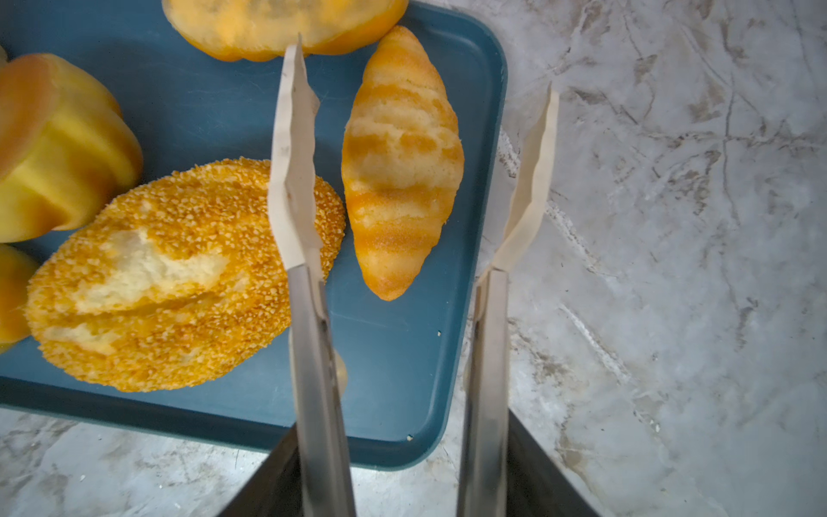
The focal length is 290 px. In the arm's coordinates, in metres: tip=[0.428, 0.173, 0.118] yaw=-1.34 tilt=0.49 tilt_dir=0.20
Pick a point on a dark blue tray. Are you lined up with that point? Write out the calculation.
Dark blue tray: at (199, 104)
Where the gripper would land: (401, 342)
Offset right in the image: about -0.125 m
Offset up in the image: about 0.140 m
Image right, in the arm's axes = (cos(yaw), sin(yaw)) = (cos(-1.34), sin(-1.34)) = (0.229, -0.973)
Image up, in the arm's axes = (-sin(yaw), cos(yaw)) = (0.973, 0.229)
Move = offset right * image right + offset up * image up = -0.125 * (0.229, -0.973) + 0.140 * (0.973, 0.229) = (0.108, 0.154) m
Target = tip + move = (0.428, 0.173) + (0.108, 0.154) = (0.536, 0.327) m
Length of the move = sqrt(0.108^2 + 0.154^2) = 0.188 m
Lined up (within 0.02 m)? 0.188 >= 0.02, so no
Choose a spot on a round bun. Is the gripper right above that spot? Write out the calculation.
Round bun: at (159, 298)
Where the gripper would land: (401, 342)
Offset right in the image: about -0.104 m
Offset up in the image: about 0.034 m
Image right, in the arm's axes = (cos(yaw), sin(yaw)) = (cos(-1.34), sin(-1.34)) = (0.229, -0.973)
Image up, in the arm's axes = (-sin(yaw), cos(yaw)) = (0.973, 0.229)
Move = offset right * image right + offset up * image up = -0.104 * (0.229, -0.973) + 0.034 * (0.973, 0.229) = (0.009, 0.109) m
Target = tip + move = (0.428, 0.173) + (0.009, 0.109) = (0.437, 0.282) m
Length of the move = sqrt(0.009^2 + 0.109^2) = 0.109 m
Lined up (within 0.02 m)? 0.109 >= 0.02, so no
